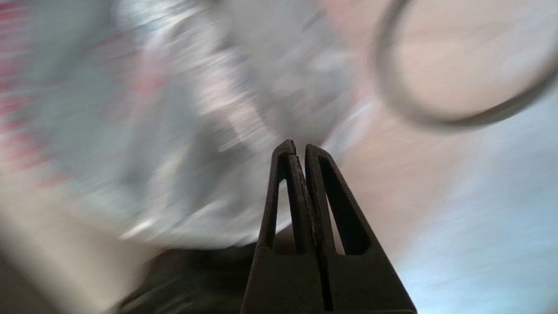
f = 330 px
does the camera sit more than 52cm from the spot at pixel column 122, row 267
(Y/N) Y.
Please tell me the depth of the spot at pixel column 493, row 72 as seen from the camera. Use cm. Approx. 47.1cm.
What is the depth value of the spot at pixel column 548, row 7 (cm)? Approx. 41.9cm.
Is the spot at pixel column 475, row 245 less than 50cm out from the lens? (Y/N) N.
Now find how far the spot at pixel column 490, row 277 is from the spot at pixel column 475, row 245. Use cm. Approx. 13.0cm.
